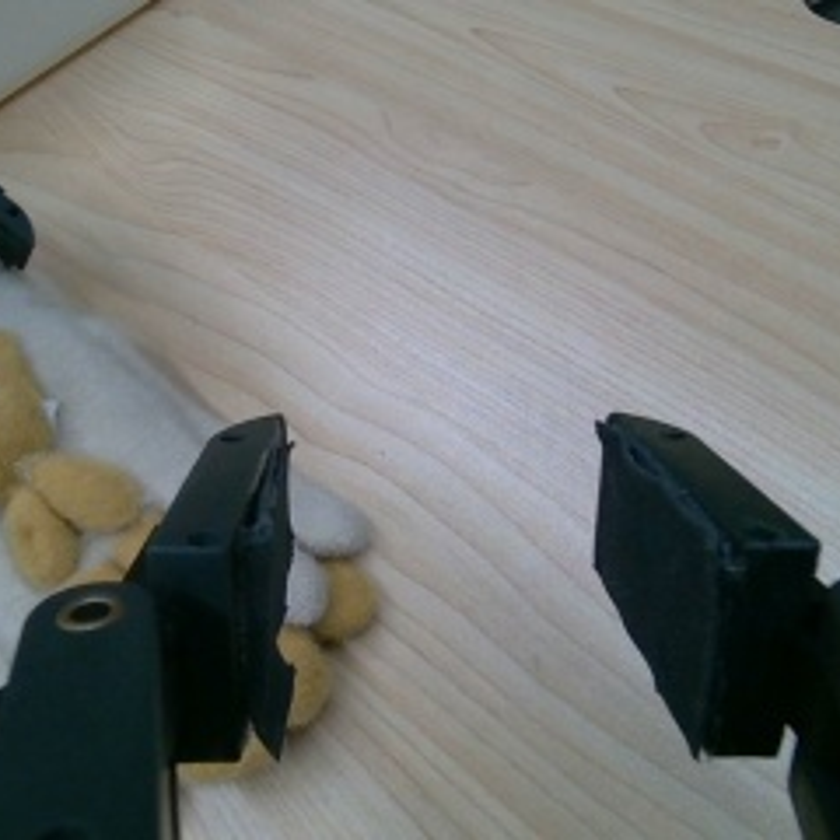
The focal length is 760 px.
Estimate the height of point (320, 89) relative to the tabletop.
roughly 0.0 cm

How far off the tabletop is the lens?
roughly 20.1 cm

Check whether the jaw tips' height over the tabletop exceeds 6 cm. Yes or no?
yes

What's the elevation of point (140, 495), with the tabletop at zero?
roughly 3.3 cm

